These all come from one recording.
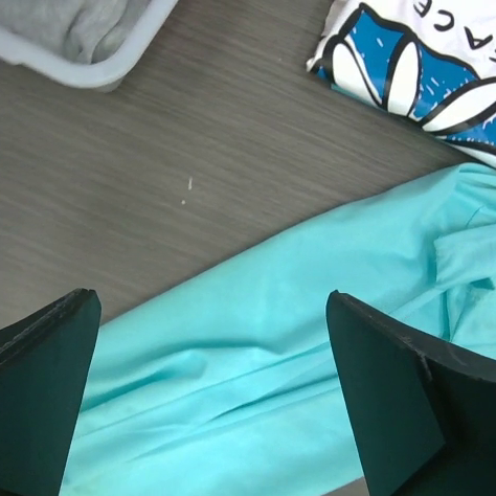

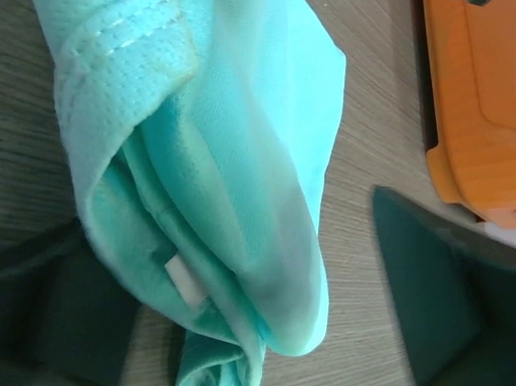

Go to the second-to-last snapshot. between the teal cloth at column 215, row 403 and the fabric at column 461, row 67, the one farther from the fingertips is the fabric.
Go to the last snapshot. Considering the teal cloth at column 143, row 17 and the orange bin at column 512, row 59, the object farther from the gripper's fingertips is the orange bin.
